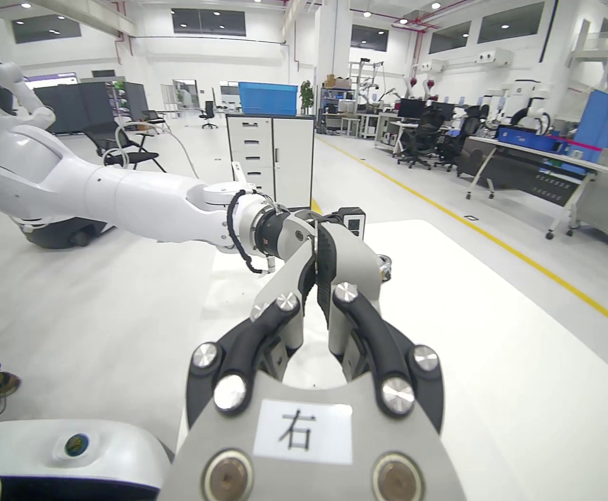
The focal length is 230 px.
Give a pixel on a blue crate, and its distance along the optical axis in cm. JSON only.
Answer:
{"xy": [269, 99], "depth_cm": 180.4}

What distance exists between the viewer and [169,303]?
1334 millimetres

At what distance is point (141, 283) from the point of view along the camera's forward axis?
1.493 m

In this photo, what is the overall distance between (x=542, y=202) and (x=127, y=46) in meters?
9.017

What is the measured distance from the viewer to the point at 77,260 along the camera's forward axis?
1715mm

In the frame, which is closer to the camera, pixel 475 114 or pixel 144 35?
pixel 475 114

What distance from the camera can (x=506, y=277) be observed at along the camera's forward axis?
4.941 feet

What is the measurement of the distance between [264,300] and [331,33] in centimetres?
668.4

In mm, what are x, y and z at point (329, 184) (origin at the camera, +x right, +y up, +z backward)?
(394, 918, -3124)

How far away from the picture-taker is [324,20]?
14.747 feet

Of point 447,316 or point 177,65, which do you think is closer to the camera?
point 447,316

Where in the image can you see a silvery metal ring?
(386,266)

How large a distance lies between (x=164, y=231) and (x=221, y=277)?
0.636 ft

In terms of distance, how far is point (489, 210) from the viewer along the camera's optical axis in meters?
2.426

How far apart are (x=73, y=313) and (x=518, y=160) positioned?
405.8 cm

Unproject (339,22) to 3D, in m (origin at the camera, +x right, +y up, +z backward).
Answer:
(0.793, 5.034, -4.537)

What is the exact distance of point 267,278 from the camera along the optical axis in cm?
47.0

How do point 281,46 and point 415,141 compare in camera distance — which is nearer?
point 415,141

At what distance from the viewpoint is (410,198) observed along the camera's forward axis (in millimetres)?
2721
